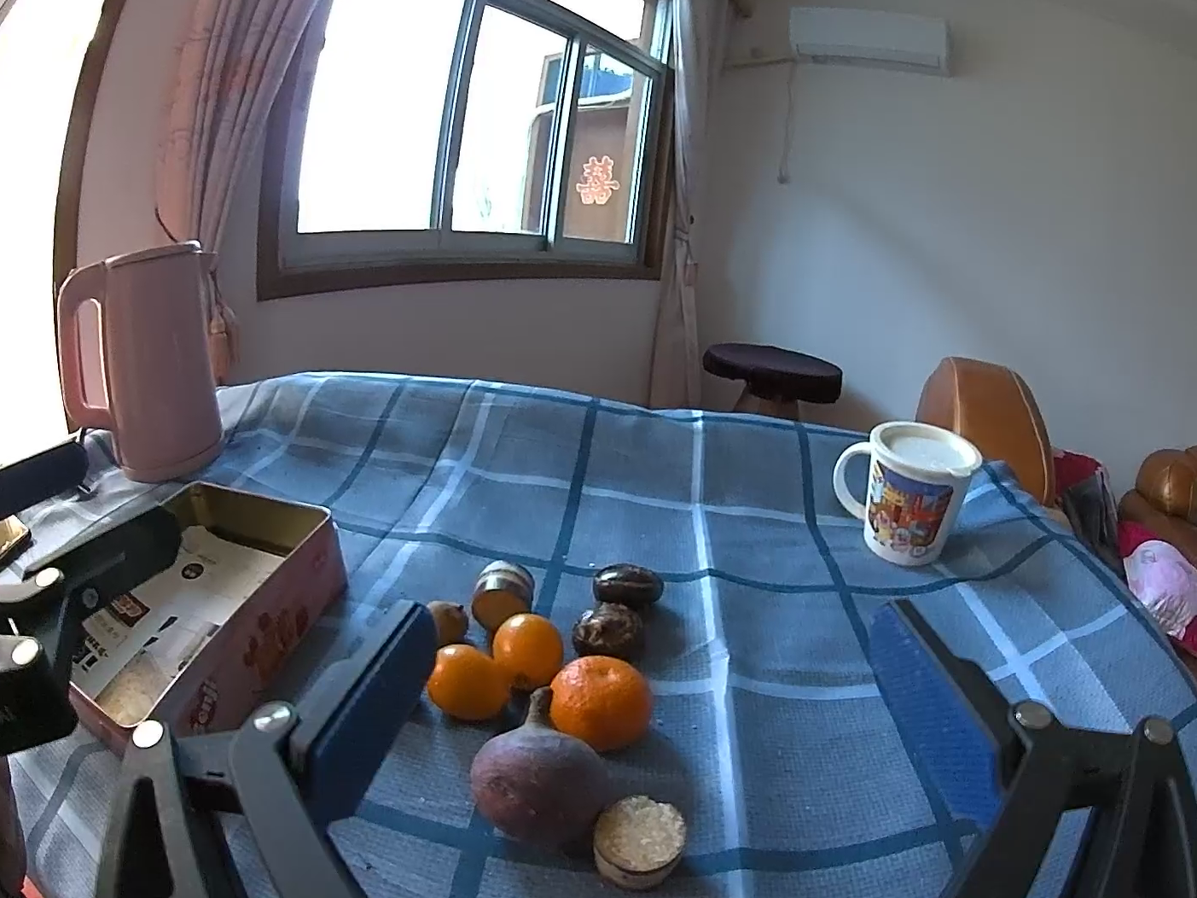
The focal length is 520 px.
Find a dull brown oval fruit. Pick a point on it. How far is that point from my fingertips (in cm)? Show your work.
Where the fingertips would meet: pixel (654, 598), depth ≈ 12.9 cm
Dull brown oval fruit: pixel (607, 631), depth ≈ 26.5 cm
Forward = object depth - fingertip depth = 26.5 - 12.9 = 13.6 cm
Right of the fingertips ≈ -2.4 cm
Down from the fingertips ≈ 5.7 cm
Distance = √(forward² + right² + down²) = √(13.6² + (-2.4)² + 5.7²) = 14.9 cm
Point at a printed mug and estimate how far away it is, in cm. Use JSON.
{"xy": [920, 465], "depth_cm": 35.7}
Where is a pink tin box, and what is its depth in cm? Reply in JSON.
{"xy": [237, 661], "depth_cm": 17.8}
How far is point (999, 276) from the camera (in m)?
1.910
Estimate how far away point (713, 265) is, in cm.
264.1
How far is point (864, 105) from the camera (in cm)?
197.3
